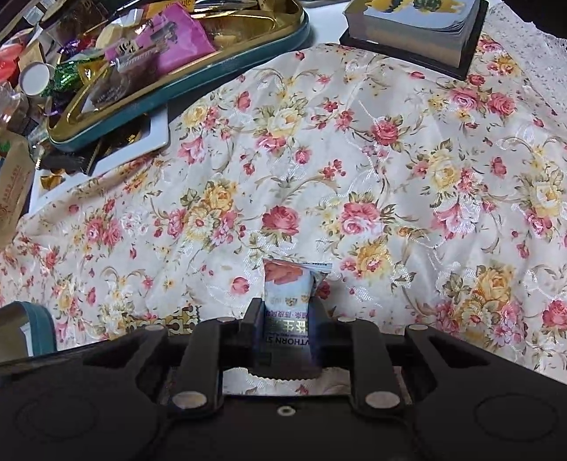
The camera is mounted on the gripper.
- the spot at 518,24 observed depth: 0.228 m.
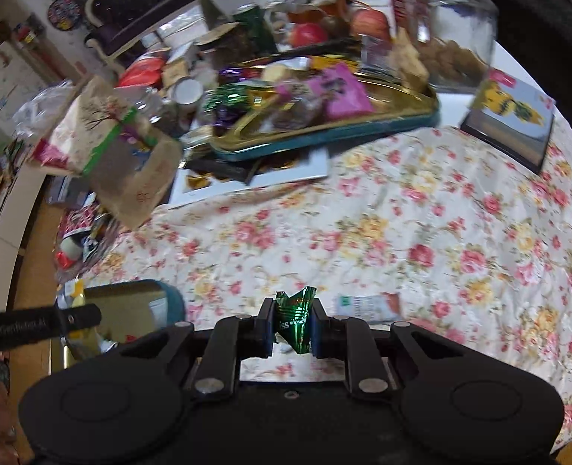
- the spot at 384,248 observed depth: 0.265 m.
